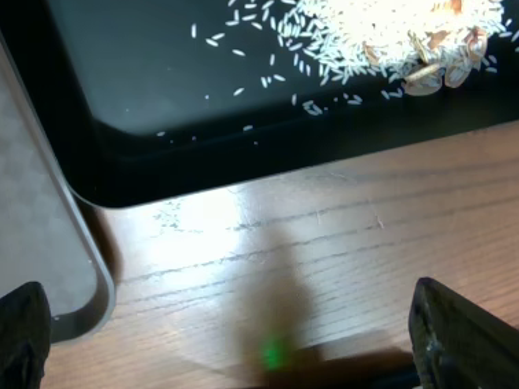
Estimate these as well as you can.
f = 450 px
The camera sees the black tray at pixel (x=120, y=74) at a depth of 24.3 centimeters.
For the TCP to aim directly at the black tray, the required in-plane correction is 5.6 centimeters left and 1.0 centimeters up.
